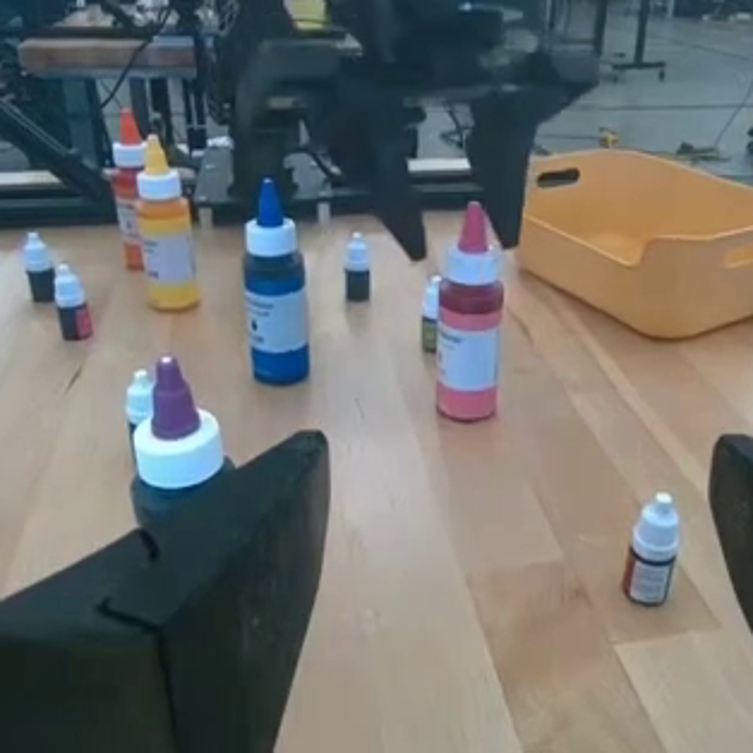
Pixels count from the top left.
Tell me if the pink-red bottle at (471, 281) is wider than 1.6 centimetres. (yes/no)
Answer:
Yes.
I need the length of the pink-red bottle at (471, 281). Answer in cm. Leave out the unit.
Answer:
11.5
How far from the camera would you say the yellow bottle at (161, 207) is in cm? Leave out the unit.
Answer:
50.3
